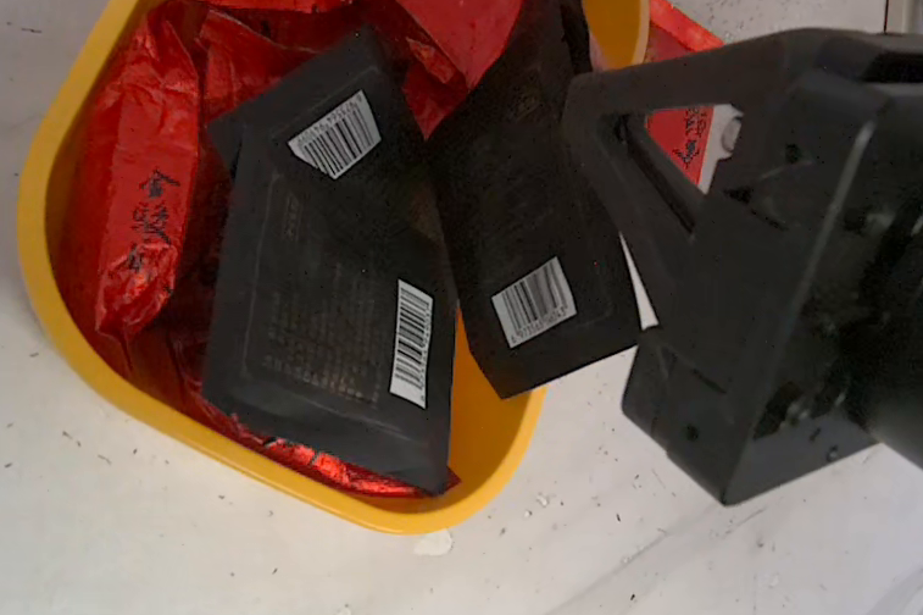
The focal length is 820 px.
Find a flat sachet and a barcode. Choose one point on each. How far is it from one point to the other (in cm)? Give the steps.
Flat sachet: pixel (533, 214), depth ≈ 23.4 cm
Barcode: pixel (411, 344), depth ≈ 25.6 cm
Gap in the image plane ≈ 5.0 cm
Depth gap = 25.6 − 23.4 = 2.2 cm
Distance = √(gap in the image plane² + depth gap²) = √(5.0² + 2.2²) = 5.5 cm
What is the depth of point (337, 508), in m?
0.23
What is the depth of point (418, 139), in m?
0.28
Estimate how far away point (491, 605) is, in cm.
33.4
